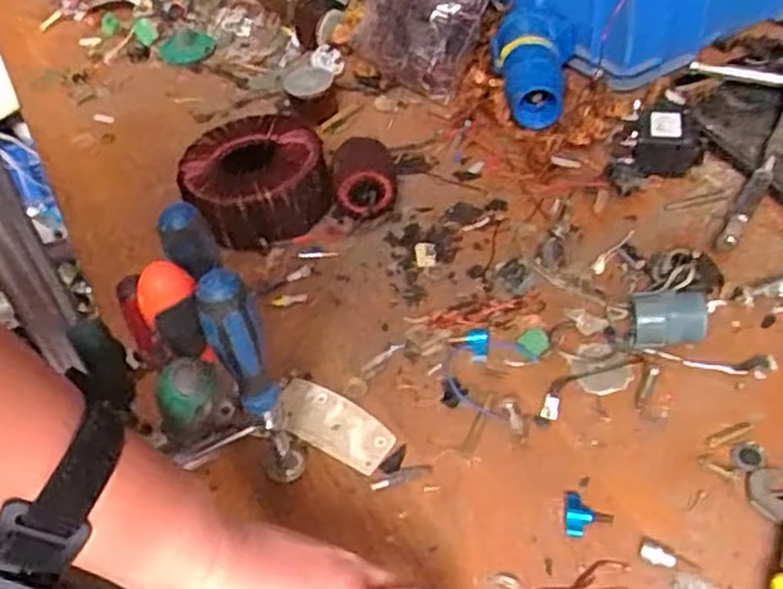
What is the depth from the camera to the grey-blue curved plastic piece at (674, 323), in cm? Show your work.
Edge pixels: (631, 319), (708, 319)
Physical size parallel to the image plane ≈ 5.8 cm
Size in pixels = 708 − 631 = 77 px
Focal length ≈ 800 px
Depth = focal length × physical size ÷ size in pixels = 800 × 5.8 ÷ 77 = 60.3 cm
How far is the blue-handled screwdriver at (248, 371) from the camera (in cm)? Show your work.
Edge pixels: (221, 267), (280, 459)
Physical size parallel to the image plane ≈ 12.5 cm
Size in pixels = √((280 − 221)² + (459 − 267)²) = 201 px
Depth = focal length × physical size ÷ size in pixels = 800 × 12.5 ÷ 201 = 49.8 cm
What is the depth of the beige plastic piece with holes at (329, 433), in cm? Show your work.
Edge pixels: (280, 393), (388, 455)
Physical size parallel to the image plane ≈ 9.1 cm
Size in pixels = √((388 − 280)² + (455 − 393)²) = 125 px
Depth = focal length × physical size ÷ size in pixels = 800 × 9.1 ÷ 125 = 58.2 cm
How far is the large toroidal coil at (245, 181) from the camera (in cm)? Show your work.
Edge pixels: (176, 181), (332, 181)
Physical size parallel to the image plane ≈ 14.7 cm
Size in pixels = 332 − 176 = 156 px
Depth = focal length × physical size ÷ size in pixels = 800 × 14.7 ÷ 156 = 75.4 cm
